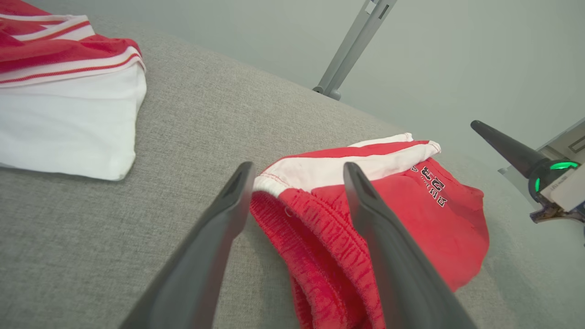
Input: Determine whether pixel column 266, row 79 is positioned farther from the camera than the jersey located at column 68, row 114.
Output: yes
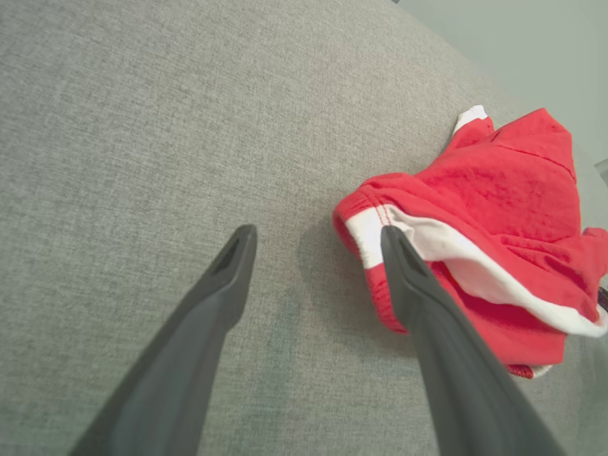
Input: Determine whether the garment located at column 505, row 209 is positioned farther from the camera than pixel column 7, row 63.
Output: yes
